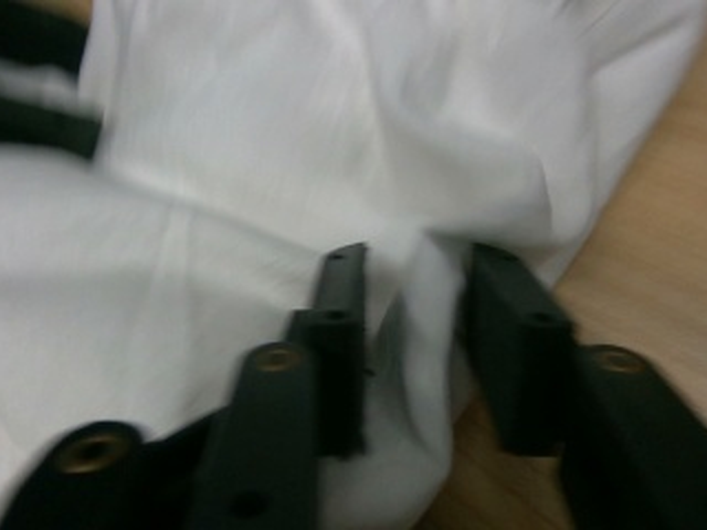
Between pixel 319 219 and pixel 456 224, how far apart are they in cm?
3.8

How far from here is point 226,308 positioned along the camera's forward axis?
10.7 centimetres

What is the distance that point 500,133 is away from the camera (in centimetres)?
11.2

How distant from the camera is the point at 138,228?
128 millimetres

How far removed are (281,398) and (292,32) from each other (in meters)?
0.143

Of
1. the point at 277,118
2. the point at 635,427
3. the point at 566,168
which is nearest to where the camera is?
the point at 635,427

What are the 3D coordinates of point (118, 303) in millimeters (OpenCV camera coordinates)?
(-55, 9, 114)

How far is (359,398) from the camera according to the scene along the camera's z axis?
7.7 centimetres

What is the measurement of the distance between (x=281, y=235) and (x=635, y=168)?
0.090m

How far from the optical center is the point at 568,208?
9.8 centimetres

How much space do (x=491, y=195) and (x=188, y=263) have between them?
7.2 cm

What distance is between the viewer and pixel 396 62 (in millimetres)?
136

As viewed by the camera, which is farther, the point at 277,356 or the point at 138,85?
the point at 138,85

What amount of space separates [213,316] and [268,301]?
0.012 m

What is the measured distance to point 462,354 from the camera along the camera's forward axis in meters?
0.094

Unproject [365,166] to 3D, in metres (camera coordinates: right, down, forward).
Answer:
(0.003, -0.025, 0.124)

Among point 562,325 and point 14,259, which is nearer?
point 562,325

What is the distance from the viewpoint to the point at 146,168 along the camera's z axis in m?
0.147

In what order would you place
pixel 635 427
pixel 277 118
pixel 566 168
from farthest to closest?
pixel 277 118 > pixel 566 168 > pixel 635 427

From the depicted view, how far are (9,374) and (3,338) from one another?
0.036ft

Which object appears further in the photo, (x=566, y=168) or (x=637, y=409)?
(x=566, y=168)

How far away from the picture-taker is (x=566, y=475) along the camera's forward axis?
69 mm

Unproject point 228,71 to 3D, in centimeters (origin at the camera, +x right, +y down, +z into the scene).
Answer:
(-4.2, -6.5, 16.2)
